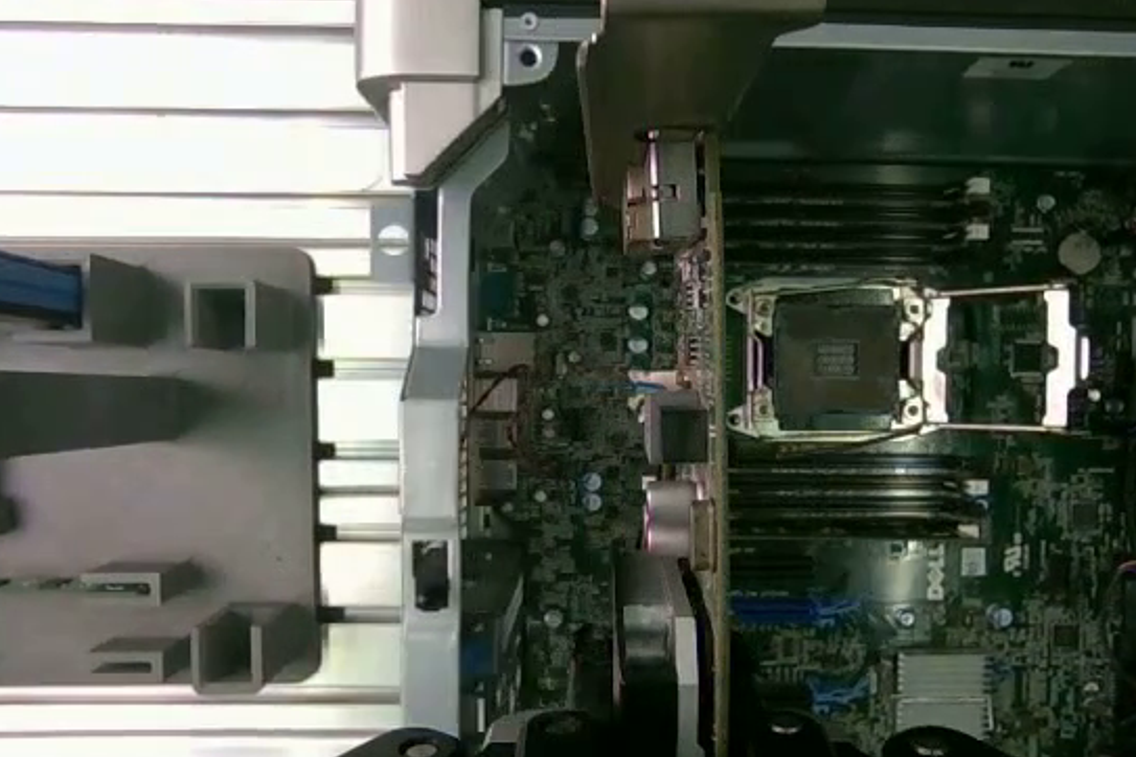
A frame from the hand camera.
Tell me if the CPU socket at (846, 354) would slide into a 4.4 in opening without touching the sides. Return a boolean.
True
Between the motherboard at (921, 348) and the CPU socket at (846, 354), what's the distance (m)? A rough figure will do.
0.03 m.
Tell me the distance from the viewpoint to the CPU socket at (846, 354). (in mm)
379 mm.
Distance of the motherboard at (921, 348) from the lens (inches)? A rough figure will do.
15 in.
